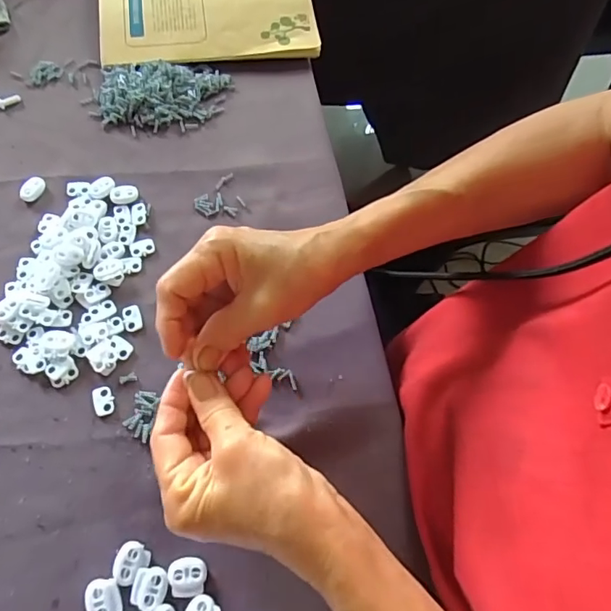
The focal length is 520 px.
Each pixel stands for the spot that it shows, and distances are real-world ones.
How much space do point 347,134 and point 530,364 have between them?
0.843m

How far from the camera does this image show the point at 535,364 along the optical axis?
31.4 cm

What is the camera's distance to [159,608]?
30.5cm

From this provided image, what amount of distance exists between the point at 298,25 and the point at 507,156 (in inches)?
10.41

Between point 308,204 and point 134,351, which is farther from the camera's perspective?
point 308,204

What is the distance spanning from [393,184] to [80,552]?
0.963 m

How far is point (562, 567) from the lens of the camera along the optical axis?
0.249 m

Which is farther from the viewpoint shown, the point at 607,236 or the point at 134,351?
the point at 134,351

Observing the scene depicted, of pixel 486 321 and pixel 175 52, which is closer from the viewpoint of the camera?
pixel 486 321

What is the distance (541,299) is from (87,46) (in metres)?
0.443

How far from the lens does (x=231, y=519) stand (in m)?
0.253

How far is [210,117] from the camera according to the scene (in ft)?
1.464

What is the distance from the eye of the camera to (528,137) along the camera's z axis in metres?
0.348

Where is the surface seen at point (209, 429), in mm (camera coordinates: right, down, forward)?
(-52, 65, 283)

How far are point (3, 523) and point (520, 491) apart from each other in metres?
0.294

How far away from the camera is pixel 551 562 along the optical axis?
0.841 feet

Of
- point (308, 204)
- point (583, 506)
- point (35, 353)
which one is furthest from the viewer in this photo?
point (308, 204)

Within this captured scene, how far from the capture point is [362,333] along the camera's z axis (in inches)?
15.27

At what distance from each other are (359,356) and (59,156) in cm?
29.6

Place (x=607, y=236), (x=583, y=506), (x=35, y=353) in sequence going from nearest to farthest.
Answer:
(x=583, y=506) → (x=607, y=236) → (x=35, y=353)

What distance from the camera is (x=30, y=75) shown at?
0.432 metres

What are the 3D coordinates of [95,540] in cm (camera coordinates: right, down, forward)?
(-12.7, 14.0, 31.6)

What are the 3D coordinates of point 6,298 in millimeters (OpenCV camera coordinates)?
(-218, -5, 356)
